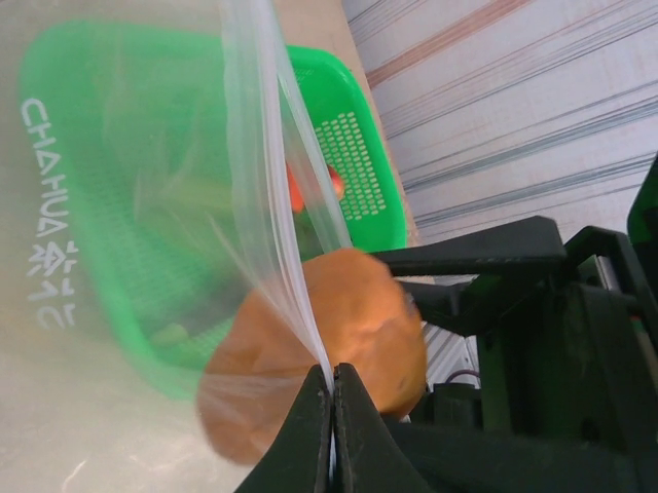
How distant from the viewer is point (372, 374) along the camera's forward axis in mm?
125

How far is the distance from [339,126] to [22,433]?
0.43 meters

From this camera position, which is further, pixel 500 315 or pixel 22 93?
pixel 22 93

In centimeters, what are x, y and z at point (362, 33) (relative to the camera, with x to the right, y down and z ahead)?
(7.2, -40.6, 76.8)

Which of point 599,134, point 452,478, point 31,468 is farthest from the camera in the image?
point 599,134

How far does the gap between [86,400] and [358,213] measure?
1.184 feet

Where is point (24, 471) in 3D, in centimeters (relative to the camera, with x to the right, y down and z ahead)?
(-19.9, 15.1, 26.3)

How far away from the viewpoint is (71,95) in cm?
31.6

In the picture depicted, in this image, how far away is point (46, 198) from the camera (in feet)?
1.00

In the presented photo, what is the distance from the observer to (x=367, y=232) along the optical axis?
0.53 m

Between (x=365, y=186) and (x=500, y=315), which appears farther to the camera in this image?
(x=365, y=186)

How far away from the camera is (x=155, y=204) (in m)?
0.36

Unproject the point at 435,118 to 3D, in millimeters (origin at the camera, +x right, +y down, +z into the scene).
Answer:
(204, -231, 736)

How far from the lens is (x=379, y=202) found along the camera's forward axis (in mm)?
518

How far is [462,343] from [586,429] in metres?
0.72

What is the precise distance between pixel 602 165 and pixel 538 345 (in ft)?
1.98

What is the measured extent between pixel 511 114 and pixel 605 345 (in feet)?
2.10

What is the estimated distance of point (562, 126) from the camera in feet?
2.05

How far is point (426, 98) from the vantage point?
736 mm

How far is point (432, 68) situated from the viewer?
71.4 cm

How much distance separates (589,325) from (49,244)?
339mm

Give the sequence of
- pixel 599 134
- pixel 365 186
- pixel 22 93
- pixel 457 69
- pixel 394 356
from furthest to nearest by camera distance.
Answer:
1. pixel 457 69
2. pixel 599 134
3. pixel 365 186
4. pixel 22 93
5. pixel 394 356

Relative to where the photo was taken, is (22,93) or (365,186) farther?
(365,186)
